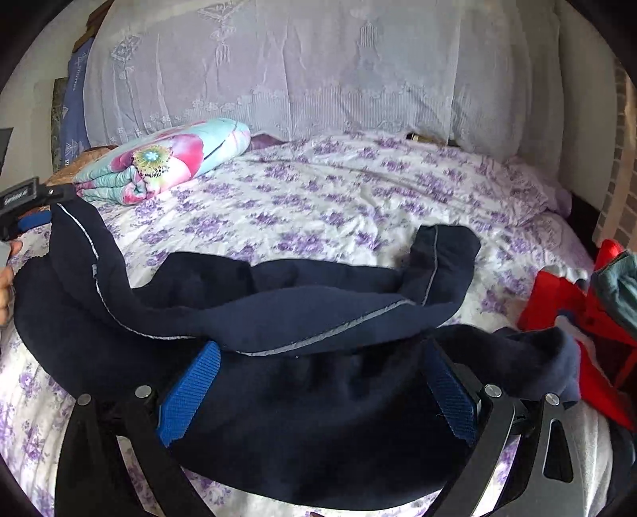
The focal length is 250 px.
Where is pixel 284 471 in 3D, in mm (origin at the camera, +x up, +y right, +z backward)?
(-109, -19, -99)

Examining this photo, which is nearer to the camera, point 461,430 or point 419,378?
point 461,430

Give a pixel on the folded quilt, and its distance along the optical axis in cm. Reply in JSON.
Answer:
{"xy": [163, 159], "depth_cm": 37.9}

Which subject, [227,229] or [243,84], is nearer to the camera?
[227,229]

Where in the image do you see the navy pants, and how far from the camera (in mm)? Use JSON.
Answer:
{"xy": [319, 382], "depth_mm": 132}

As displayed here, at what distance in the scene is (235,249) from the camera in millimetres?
293

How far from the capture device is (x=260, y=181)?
20.73 inches

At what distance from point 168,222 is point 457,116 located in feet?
2.310

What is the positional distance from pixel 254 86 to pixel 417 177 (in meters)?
0.546

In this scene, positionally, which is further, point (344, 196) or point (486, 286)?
point (344, 196)

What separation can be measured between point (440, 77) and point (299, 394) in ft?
2.341

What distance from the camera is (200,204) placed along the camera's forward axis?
0.399 meters

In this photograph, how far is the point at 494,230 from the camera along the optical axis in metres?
0.404

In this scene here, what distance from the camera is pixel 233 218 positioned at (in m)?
0.360

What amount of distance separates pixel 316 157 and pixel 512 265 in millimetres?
487

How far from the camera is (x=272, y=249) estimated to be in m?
0.296

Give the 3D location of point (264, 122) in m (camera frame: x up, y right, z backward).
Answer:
(0.457, -0.173, -0.644)

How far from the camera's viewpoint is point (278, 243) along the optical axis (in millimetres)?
309

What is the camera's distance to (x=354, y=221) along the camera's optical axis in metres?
0.378
